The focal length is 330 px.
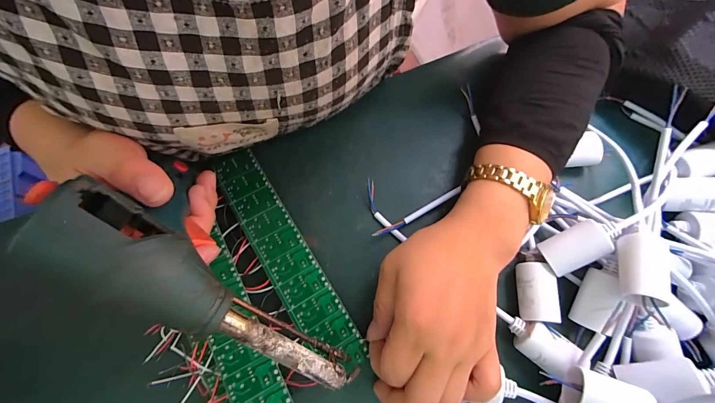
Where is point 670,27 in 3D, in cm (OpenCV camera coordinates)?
(28.3, -15.6, 29.8)

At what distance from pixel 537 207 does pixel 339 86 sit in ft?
0.517

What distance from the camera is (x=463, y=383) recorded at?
8.08 inches

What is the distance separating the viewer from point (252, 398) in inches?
8.70

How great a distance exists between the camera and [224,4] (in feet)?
0.491

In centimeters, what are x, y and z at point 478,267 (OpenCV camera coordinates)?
(8.1, 4.4, 22.2)

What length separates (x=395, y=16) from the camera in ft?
0.620

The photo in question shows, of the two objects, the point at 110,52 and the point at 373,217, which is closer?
the point at 110,52

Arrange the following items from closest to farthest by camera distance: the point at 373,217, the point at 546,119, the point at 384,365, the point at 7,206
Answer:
the point at 384,365, the point at 546,119, the point at 373,217, the point at 7,206

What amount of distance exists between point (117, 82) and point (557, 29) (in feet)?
0.992

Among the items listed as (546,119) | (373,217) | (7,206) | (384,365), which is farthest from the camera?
(7,206)

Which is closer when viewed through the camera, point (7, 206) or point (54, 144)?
point (54, 144)

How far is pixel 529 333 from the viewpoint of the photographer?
231 millimetres

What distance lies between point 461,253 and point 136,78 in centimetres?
21.2

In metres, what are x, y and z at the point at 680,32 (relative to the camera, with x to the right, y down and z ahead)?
(0.280, -0.146, 0.286)

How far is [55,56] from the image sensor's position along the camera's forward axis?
0.155 metres

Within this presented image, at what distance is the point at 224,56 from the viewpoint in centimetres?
16.7

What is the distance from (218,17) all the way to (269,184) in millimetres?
149

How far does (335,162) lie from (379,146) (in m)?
0.045

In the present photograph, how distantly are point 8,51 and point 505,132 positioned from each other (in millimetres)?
292

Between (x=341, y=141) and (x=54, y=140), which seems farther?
(x=341, y=141)

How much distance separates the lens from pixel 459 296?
207 mm

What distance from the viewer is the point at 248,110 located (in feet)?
0.634
